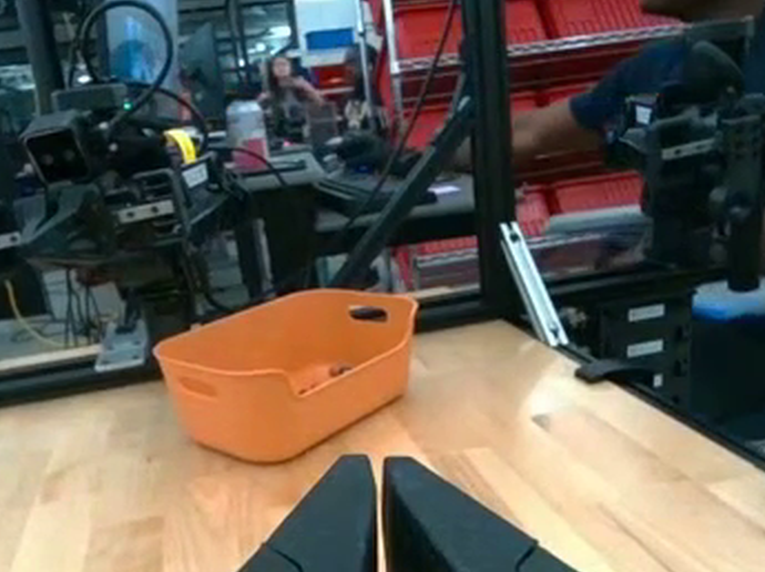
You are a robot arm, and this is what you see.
depth from camera for the orange tray at pixel (271, 395)
(in inches) -> 20.2
For a two-finger grasp, how wide is the orange tray at pixel (271, 395)? (in inches) -> 8.2
